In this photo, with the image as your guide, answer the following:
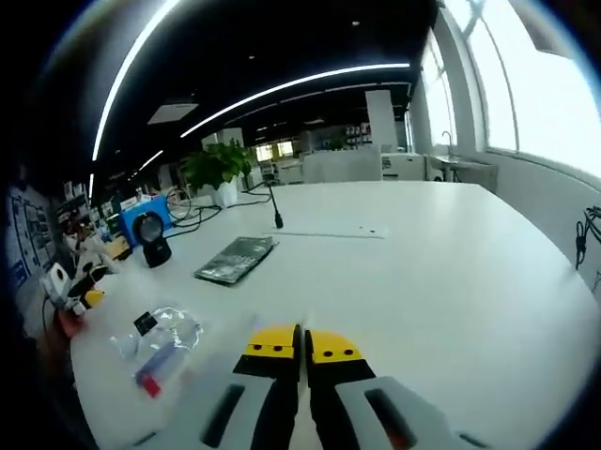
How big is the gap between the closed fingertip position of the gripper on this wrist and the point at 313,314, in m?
0.101

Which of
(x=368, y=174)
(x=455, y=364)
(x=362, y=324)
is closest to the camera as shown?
(x=455, y=364)

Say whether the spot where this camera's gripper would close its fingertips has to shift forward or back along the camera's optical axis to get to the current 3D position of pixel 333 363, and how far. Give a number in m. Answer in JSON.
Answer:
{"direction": "back", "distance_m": 0.060}

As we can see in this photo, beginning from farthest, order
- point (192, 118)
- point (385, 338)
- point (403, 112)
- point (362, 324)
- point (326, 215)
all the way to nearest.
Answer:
point (403, 112)
point (192, 118)
point (326, 215)
point (362, 324)
point (385, 338)

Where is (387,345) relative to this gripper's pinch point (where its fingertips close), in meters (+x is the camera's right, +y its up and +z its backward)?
(0.061, -0.055, -0.032)

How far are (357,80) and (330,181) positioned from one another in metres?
4.051

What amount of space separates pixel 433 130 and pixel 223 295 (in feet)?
12.551

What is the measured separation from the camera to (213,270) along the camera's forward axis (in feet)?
1.088

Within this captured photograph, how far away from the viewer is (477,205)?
0.445m

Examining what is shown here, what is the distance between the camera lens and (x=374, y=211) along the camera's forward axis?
1.679 feet

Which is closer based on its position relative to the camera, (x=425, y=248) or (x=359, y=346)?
(x=359, y=346)

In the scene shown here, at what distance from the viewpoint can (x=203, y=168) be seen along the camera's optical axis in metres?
0.757

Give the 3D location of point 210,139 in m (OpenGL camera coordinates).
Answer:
(-2.812, 2.557, -4.562)

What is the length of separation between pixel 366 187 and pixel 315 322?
681 mm

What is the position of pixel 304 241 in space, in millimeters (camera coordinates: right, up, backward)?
(-16, -20, -409)

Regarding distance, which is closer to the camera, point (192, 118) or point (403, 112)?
point (192, 118)

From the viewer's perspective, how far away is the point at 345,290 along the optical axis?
0.821ft

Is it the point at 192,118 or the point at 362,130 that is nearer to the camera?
the point at 192,118

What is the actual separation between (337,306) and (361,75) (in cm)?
469.6

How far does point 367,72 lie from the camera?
10.093 ft

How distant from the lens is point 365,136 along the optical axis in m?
4.937

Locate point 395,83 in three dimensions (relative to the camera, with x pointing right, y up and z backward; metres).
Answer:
(1.979, 3.520, -3.462)

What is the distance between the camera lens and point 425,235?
1.133 ft

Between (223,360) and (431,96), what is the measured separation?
3924mm

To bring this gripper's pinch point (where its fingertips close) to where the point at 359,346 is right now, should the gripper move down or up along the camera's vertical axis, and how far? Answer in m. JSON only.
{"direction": "down", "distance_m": 0.056}

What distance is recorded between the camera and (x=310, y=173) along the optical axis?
1.131 meters

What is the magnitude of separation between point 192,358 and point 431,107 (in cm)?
396.0
